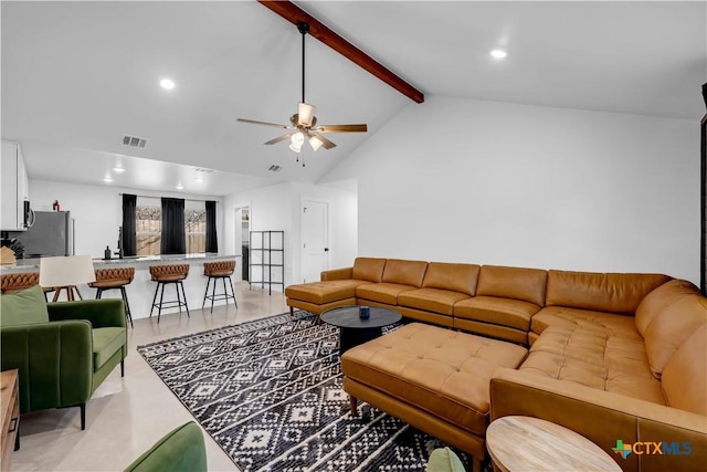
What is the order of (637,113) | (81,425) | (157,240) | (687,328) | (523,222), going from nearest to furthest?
(687,328) < (81,425) < (637,113) < (523,222) < (157,240)

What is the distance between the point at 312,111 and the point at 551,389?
2.69m

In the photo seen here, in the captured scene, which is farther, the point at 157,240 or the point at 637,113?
the point at 157,240

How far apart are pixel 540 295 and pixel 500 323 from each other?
722 millimetres

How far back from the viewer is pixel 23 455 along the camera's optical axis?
1.78m

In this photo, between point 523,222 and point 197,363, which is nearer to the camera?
point 197,363

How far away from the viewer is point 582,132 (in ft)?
11.6

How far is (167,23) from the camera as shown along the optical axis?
9.21ft

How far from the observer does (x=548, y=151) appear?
377 cm

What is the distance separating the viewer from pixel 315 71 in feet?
12.6

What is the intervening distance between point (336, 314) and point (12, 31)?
145 inches

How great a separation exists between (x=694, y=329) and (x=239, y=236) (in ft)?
27.1

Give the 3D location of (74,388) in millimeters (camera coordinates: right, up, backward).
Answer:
(-1782, -974, -1964)

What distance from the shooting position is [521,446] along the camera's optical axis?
1131 mm

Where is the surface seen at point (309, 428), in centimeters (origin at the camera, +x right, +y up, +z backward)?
(-29, -126, -201)

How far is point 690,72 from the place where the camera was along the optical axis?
2107 mm

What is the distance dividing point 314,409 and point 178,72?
3598 mm

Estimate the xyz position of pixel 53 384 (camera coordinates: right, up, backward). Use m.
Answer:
(-1.88, -0.93, -1.92)

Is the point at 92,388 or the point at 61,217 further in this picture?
the point at 61,217

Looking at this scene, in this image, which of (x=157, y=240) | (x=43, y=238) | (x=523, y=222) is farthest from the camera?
(x=157, y=240)

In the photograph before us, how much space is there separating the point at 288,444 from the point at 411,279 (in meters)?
3.09

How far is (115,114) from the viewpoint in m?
3.62

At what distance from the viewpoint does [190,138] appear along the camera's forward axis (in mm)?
4344
